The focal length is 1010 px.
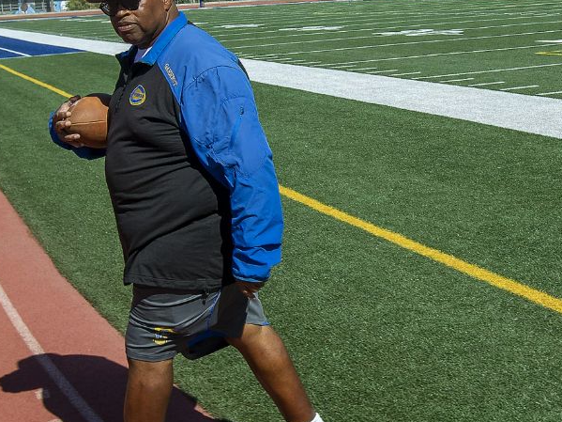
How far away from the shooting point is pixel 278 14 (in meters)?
49.0

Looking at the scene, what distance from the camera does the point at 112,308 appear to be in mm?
6266

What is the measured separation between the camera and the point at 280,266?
265 inches

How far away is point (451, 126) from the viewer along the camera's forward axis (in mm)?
11597

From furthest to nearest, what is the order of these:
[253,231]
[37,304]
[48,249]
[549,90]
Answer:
1. [549,90]
2. [48,249]
3. [37,304]
4. [253,231]

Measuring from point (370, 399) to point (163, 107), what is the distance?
5.92 ft

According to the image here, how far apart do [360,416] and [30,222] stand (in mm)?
5102

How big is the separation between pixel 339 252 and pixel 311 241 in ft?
1.31

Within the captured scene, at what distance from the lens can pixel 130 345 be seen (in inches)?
145

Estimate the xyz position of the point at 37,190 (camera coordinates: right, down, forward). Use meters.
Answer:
(-2.37, -0.20, 10.01)

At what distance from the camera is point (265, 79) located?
18.0 metres

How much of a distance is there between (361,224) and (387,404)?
11.0 ft

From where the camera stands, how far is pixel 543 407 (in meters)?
4.29

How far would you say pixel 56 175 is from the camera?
10.7 meters

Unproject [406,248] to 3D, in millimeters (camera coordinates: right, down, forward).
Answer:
(870, 260, 6954)

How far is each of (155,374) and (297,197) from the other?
5205mm

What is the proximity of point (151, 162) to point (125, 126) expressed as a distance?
0.15 meters

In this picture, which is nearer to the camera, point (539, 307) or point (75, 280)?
point (539, 307)

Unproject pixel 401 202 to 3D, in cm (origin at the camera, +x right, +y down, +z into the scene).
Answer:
(99, -7, 827)

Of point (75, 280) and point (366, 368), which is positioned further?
point (75, 280)

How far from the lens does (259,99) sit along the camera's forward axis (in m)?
15.4

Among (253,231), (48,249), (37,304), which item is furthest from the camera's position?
(48,249)

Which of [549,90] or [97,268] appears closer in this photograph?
[97,268]
